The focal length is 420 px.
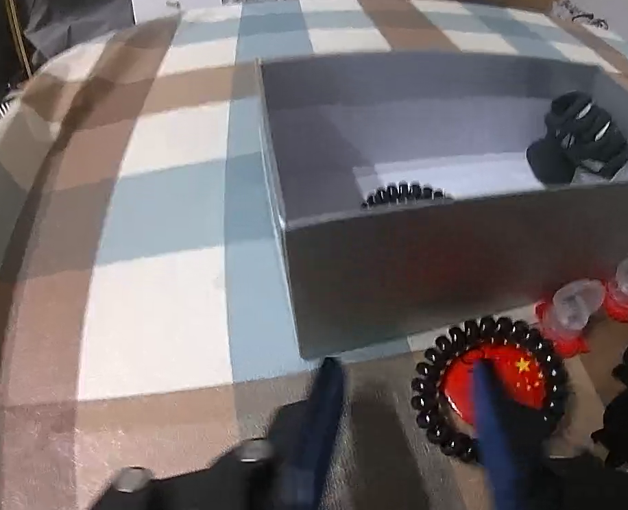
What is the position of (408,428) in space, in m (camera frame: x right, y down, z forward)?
(0.029, 0.056, 0.125)

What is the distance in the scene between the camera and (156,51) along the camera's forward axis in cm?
32.9

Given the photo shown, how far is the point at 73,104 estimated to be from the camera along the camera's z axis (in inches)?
10.22

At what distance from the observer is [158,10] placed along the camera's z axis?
1285 mm

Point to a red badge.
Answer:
(517,382)

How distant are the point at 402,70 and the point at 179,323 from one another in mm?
138

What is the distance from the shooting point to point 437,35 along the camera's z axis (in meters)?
0.345

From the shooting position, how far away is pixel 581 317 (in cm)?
13.3

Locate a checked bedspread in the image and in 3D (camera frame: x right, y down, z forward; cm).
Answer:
(160, 184), at (-8.1, -3.6, 20.9)

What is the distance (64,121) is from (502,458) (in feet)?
1.014

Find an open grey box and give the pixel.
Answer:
(476,272)

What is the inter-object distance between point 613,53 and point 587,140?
364 millimetres

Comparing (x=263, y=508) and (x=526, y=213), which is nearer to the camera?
(x=263, y=508)

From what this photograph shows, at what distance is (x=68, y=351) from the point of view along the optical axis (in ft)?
0.483

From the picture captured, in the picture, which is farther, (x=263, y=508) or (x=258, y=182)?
(x=258, y=182)

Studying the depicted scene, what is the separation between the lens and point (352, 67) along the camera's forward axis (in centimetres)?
16.5

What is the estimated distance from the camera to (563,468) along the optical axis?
63mm

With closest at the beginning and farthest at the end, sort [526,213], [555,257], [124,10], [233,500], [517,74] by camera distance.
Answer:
[233,500] < [526,213] < [555,257] < [517,74] < [124,10]

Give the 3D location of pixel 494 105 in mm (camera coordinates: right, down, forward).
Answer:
(88, -77, 189)

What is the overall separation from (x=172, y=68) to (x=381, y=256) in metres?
0.279

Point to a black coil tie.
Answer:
[440,415]
